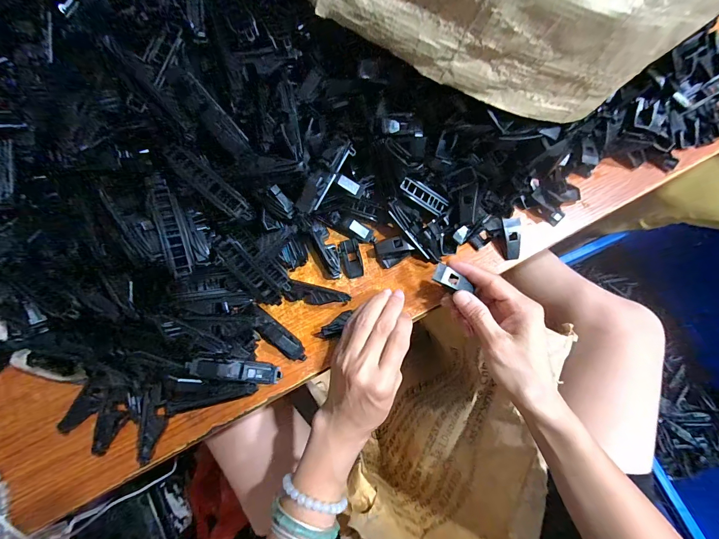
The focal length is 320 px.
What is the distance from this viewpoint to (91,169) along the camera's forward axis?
0.799ft

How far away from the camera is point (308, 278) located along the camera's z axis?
1.087ft

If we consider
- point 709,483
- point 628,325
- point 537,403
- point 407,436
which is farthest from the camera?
point 709,483

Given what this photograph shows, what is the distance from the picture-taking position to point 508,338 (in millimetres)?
255

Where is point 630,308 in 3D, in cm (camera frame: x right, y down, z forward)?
(32.6, 4.7, 38.3)

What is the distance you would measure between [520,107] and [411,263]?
0.545 feet

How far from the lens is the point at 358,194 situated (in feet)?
0.98

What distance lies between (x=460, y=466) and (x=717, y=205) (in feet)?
1.82

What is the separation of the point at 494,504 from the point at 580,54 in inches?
18.18

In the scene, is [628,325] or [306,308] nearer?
[306,308]

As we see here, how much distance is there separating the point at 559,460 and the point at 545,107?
0.30m

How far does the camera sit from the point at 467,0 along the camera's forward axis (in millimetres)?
210

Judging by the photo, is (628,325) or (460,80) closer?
(460,80)

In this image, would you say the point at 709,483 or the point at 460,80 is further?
the point at 709,483

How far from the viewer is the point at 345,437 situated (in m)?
0.28

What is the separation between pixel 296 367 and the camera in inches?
12.13

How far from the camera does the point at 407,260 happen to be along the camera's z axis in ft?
1.09

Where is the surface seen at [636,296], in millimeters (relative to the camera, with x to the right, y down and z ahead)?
(702, 68, 808)

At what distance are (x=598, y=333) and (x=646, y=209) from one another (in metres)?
0.32

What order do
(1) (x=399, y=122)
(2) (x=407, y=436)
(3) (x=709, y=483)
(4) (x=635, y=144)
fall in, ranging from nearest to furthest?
(1) (x=399, y=122) < (4) (x=635, y=144) < (2) (x=407, y=436) < (3) (x=709, y=483)

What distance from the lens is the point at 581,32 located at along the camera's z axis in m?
0.21

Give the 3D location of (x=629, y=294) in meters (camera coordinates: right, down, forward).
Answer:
(0.693, 0.065, 0.818)

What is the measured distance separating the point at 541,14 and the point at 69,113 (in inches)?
13.24
